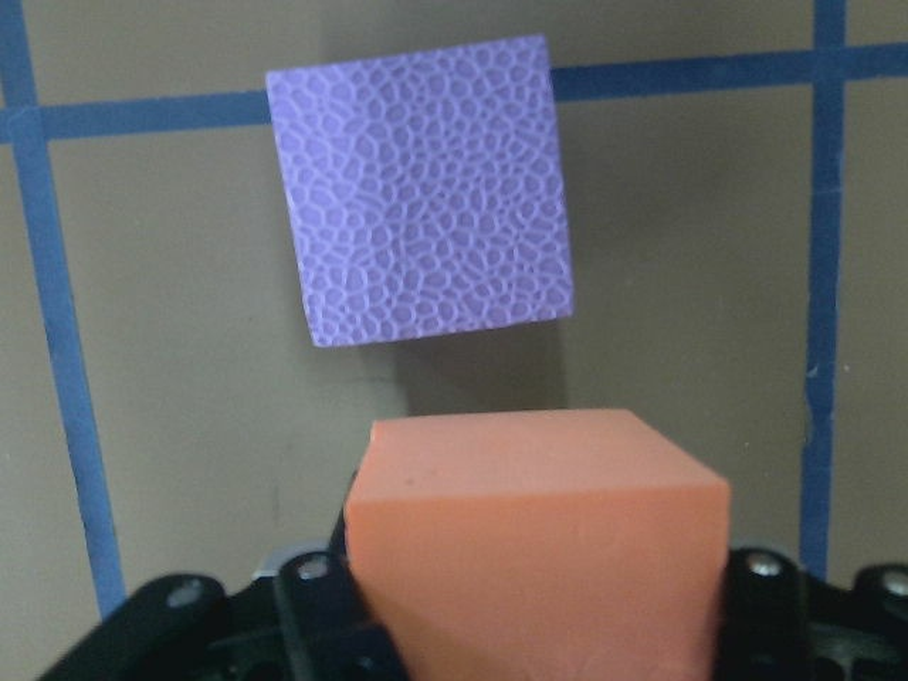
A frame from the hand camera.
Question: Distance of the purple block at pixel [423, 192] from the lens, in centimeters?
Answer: The depth is 13.8 centimeters.

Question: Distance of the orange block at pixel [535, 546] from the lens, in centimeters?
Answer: The depth is 10.5 centimeters.

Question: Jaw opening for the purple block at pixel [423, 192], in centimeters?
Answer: It's about 5.7 centimeters across.

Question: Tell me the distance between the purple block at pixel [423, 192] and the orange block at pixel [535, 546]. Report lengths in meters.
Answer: roughly 0.074 meters

